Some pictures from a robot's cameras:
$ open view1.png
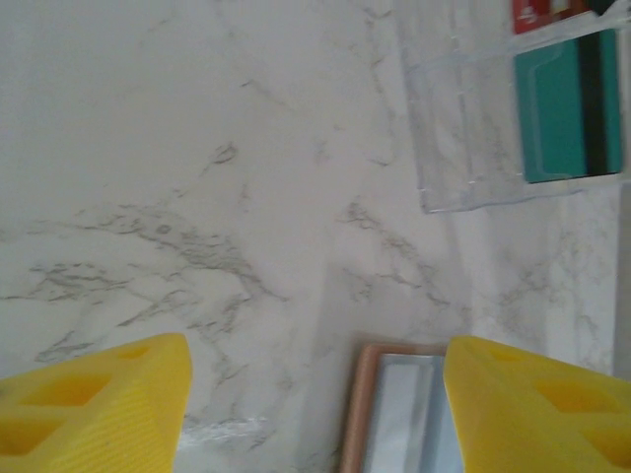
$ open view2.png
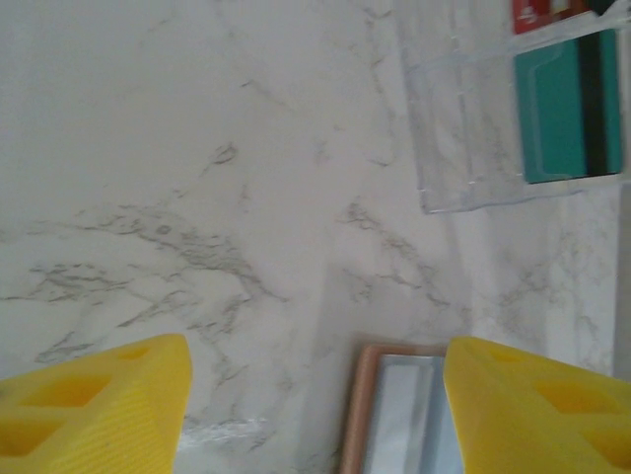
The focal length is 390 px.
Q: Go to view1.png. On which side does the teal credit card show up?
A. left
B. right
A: B
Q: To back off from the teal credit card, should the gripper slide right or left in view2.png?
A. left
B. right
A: A
